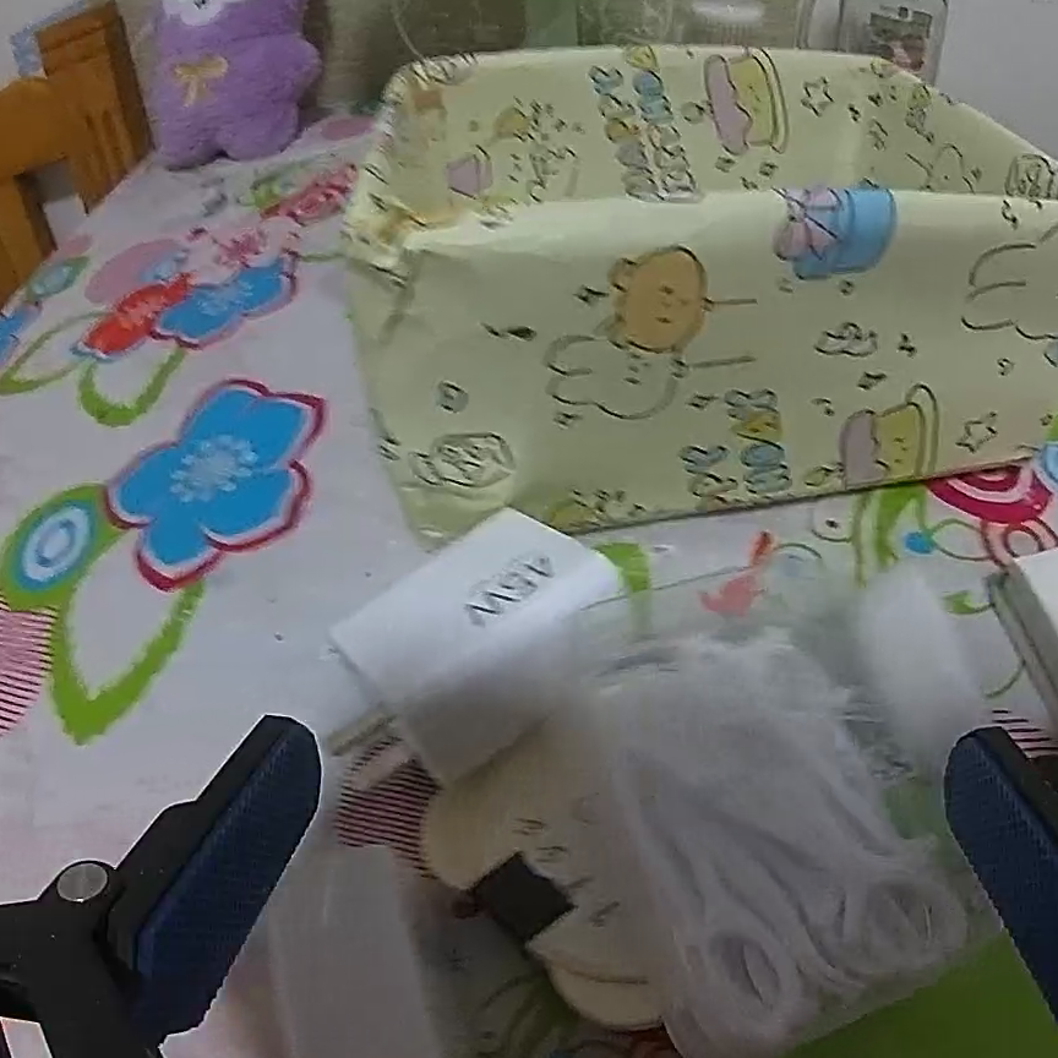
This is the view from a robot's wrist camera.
> If things can only be pushed leftward in the camera's view, which of the purple plush or the white charger block located at (467, 649) should be pushed to widen the gap between them?
the purple plush
> After the wrist spins the camera half a turn around its viewing axis, where would the purple plush be relative to the white charger block located at (467, 649): right or left?
right
> If a flash went off at the camera, which object would its light reach last, the purple plush or the white charger block located at (467, 649)?
the purple plush
> If they were matching objects, which would take up fewer pixels in this wrist-camera shot, the white charger block located at (467, 649) or the purple plush?
the purple plush
